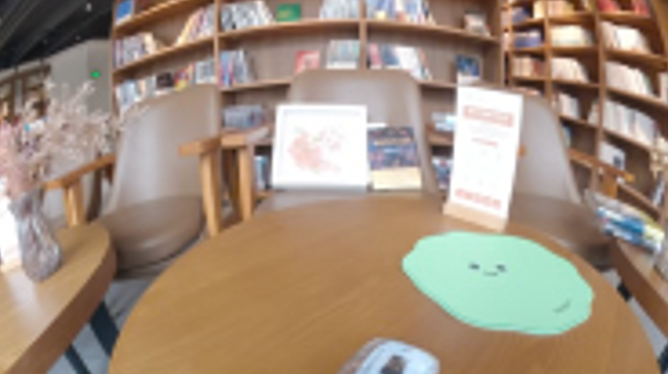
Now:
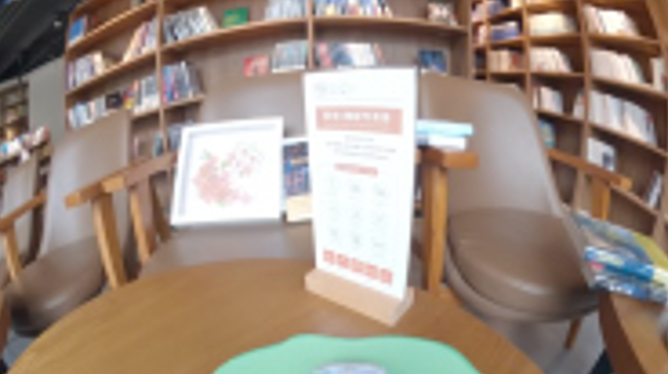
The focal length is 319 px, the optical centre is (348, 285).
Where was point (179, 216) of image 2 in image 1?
[278, 177]
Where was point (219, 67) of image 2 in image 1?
[272, 57]
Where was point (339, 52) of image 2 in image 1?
[387, 54]
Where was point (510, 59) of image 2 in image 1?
[531, 66]
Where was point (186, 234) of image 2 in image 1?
[283, 193]
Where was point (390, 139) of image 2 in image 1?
[506, 129]
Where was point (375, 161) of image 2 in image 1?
[497, 139]
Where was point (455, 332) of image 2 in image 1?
[533, 238]
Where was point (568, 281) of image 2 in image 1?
[586, 241]
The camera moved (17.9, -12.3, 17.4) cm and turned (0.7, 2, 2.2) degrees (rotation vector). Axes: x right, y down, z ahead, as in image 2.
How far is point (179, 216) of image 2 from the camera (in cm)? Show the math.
Same point in image 1: (278, 177)
Lens distortion: too large to triangulate
Depth ≈ 72.5 cm
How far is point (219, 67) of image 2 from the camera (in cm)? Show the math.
Same point in image 1: (272, 57)
Lens distortion: too large to triangulate
Depth ≈ 150.2 cm
